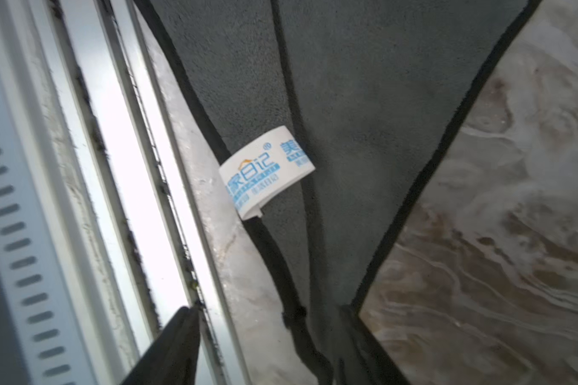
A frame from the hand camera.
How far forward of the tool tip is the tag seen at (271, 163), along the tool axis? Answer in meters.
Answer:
0.066 meters along the approach axis.
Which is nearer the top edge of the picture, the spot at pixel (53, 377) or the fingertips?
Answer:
The fingertips are closer to the top edge than the spot at pixel (53, 377).
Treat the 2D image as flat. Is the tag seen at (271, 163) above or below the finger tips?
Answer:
The tag seen at (271, 163) appears above the finger tips in the 2D image.
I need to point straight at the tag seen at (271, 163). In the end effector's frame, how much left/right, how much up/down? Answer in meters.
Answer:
You'd move 0.001 meters right and 0.020 meters up.
